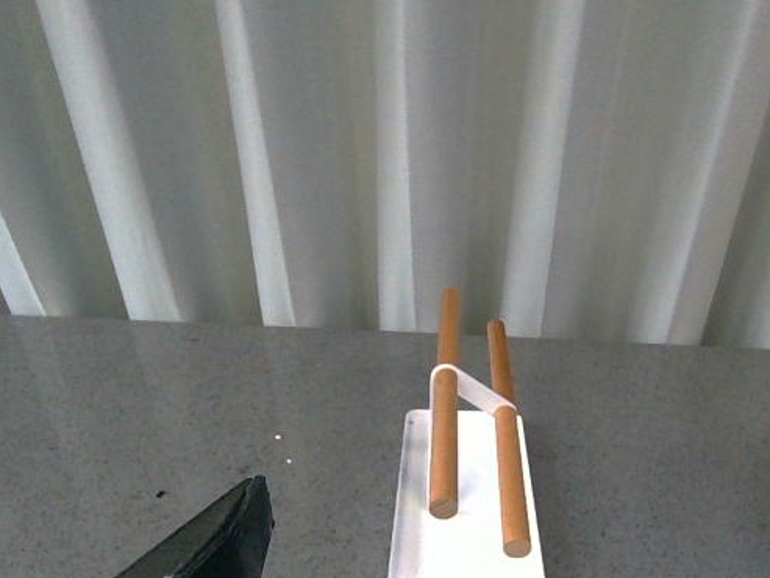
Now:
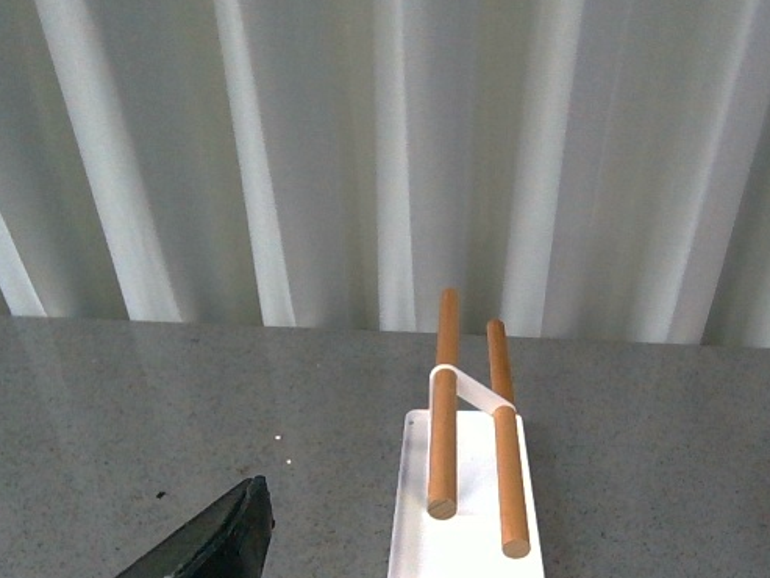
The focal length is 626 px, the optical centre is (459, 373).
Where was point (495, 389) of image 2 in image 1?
[496, 389]
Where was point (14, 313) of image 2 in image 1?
[14, 312]
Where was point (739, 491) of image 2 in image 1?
[739, 491]
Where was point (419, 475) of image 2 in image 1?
[419, 475]
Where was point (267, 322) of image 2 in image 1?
[267, 322]
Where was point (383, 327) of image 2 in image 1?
[383, 327]
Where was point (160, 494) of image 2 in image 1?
[159, 493]
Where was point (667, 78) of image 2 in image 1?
[667, 79]
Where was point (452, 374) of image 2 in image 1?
[452, 373]
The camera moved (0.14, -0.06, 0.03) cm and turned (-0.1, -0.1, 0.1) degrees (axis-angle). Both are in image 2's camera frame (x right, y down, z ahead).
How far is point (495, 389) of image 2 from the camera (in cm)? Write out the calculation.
Match in image 1: (496, 389)
Lens distortion: small
Corrected for the turn = (496, 389) rotated by (0.1, 0.1, -0.1) degrees = (497, 388)
Shift in x = 497 - 495 = 2 px, too small to triangulate
Estimated depth: about 42.2 cm
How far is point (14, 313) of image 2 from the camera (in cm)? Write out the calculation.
Match in image 1: (14, 312)
Lens distortion: small
Corrected for the turn = (14, 312) rotated by (0.1, 0.1, -0.1) degrees = (15, 312)
Shift in x = 15 - 14 = 1 px, too small to triangulate
Estimated depth: about 74.1 cm
